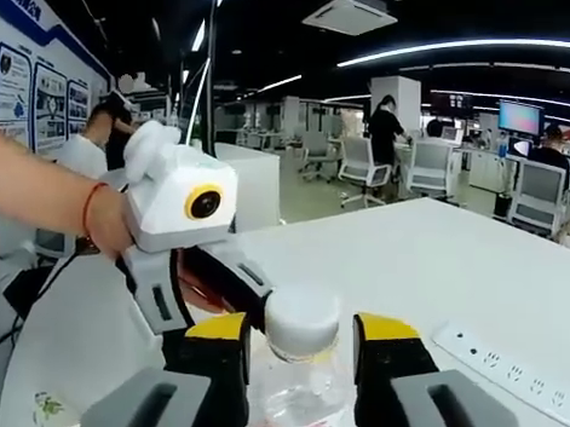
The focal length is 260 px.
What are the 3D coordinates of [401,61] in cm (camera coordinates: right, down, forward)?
(245.3, -323.3, 432.1)

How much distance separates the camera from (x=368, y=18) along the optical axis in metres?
2.450

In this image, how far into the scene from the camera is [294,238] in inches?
22.35

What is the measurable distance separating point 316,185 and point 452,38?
3.530 metres

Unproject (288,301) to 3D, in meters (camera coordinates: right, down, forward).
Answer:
(0.001, 0.036, 0.099)

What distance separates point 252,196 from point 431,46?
395.2 cm

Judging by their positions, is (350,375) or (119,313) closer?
(350,375)

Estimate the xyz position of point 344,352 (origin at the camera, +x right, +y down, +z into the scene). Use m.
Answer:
(0.067, 0.165, 0.263)

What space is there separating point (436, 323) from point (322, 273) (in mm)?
210

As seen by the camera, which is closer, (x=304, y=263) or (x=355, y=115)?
(x=304, y=263)

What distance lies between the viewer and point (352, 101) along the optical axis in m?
5.106

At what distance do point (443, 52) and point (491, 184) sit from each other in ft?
9.276

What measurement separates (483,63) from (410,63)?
5.586 feet

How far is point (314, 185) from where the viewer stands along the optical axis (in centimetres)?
426.3

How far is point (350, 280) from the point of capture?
41.0 centimetres

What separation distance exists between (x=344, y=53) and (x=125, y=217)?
5392 millimetres

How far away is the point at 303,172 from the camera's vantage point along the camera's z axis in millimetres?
4664

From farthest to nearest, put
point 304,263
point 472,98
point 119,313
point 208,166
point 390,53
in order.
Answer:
1. point 390,53
2. point 472,98
3. point 304,263
4. point 119,313
5. point 208,166

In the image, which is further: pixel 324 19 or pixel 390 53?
pixel 390 53

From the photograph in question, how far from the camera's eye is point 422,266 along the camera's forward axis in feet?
1.410

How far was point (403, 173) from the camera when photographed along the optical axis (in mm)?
2914

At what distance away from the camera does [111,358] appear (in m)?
0.221

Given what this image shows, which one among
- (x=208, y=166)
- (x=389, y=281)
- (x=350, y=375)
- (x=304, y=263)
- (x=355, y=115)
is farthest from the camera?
(x=355, y=115)
